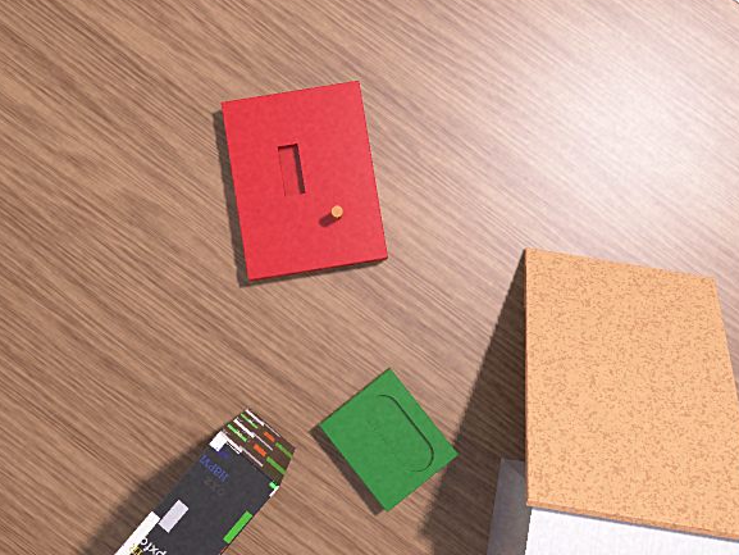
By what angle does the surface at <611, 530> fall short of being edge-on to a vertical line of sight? 90 deg.
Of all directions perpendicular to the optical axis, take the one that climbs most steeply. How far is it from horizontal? 3 deg.
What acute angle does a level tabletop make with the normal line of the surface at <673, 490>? 45 deg.
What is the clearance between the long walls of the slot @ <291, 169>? 1.2 cm.
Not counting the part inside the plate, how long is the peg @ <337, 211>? 2.1 cm.
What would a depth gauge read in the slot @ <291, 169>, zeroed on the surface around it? 0.9 cm.
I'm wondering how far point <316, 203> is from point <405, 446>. 15.1 cm.
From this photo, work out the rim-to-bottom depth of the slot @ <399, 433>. 0.4 cm.
